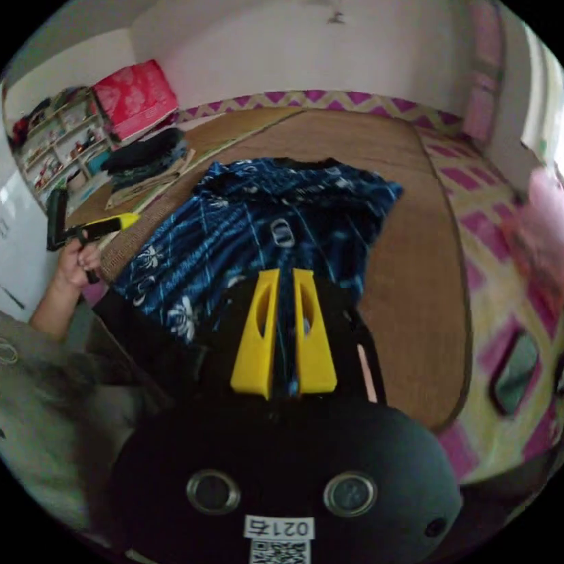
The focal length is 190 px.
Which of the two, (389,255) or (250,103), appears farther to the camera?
(250,103)

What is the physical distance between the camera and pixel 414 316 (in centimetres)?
32.9

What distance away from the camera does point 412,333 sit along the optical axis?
1.023 ft

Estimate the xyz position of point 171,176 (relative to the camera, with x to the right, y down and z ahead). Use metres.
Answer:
(-0.530, -0.490, 0.749)

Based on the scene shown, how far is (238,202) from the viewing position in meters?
0.58

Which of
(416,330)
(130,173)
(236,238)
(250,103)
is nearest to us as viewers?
(416,330)

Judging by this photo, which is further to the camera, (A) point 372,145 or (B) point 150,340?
(A) point 372,145

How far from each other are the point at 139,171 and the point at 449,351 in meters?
1.29

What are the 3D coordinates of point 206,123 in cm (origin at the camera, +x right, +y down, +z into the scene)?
(-87.9, -177.1, 164.4)

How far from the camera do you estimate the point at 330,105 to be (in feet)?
4.91

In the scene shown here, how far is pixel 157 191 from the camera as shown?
733mm

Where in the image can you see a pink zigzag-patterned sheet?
[496, 212]

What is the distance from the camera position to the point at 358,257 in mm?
402

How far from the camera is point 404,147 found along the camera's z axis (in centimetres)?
80.7

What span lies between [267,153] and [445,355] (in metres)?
1.01

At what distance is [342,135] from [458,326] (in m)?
1.15

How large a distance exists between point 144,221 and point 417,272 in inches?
35.36

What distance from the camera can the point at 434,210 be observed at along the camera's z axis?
0.47 metres
